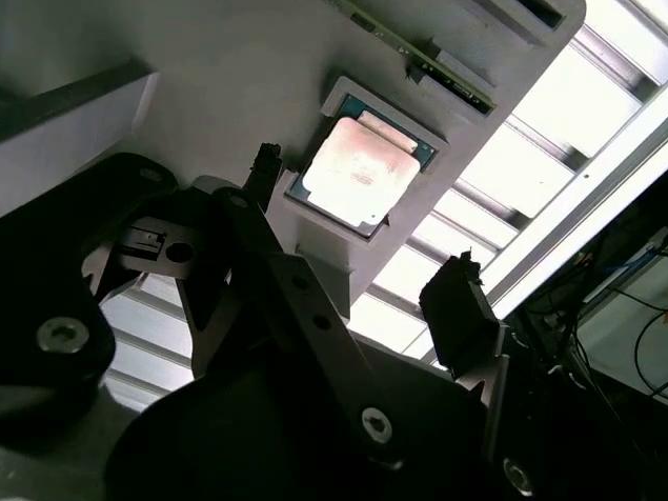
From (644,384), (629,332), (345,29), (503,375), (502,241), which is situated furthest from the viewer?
(644,384)

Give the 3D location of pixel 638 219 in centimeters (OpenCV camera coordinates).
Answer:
(81.6, -8.3, 111.2)

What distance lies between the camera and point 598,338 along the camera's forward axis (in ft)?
4.01

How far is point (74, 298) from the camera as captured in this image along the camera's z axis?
0.06 metres

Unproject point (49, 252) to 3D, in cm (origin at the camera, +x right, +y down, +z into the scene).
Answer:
(-4.8, 0.0, 6.9)

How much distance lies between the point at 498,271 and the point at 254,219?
0.594 feet

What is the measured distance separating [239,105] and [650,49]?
0.18 metres

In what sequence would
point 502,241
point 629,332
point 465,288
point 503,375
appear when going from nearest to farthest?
1. point 503,375
2. point 465,288
3. point 502,241
4. point 629,332

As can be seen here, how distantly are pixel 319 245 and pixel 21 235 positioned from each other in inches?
6.46

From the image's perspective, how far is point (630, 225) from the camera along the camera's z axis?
3.683 feet

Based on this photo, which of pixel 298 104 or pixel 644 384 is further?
pixel 644 384

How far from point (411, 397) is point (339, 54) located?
0.15 metres

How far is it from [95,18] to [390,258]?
0.18 meters

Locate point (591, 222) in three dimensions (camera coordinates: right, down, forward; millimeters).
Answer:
(140, -15, 225)

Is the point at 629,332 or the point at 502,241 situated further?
the point at 629,332

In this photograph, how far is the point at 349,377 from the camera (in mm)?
69

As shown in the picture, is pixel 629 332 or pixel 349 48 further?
pixel 629 332

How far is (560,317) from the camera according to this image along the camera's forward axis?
4.126 ft

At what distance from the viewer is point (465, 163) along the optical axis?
0.663ft

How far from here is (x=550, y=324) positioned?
50.43 inches

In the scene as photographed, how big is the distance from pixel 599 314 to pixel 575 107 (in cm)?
118.7

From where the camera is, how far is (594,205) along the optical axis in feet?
0.72

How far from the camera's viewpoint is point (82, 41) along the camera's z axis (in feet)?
0.57
